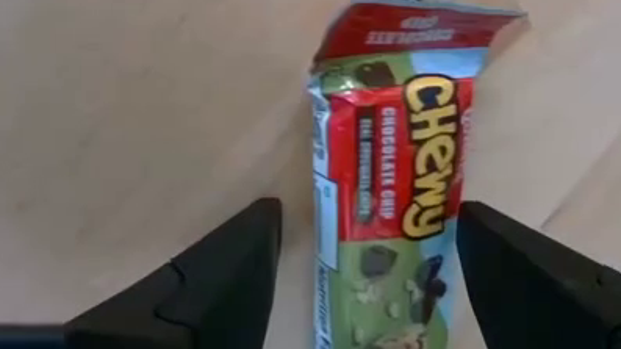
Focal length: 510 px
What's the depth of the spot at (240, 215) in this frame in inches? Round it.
Estimated at 4 inches.

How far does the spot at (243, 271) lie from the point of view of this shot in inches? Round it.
The spot at (243, 271) sits about 3 inches away.

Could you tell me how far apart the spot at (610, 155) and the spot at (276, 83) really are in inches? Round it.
Around 4 inches, point to point.

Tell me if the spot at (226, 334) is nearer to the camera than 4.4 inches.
Yes.

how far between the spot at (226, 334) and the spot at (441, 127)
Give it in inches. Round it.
I get 2 inches.

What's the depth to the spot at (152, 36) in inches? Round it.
Looks like 3 inches.

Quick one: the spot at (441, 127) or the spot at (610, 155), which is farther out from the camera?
That's the spot at (610, 155).

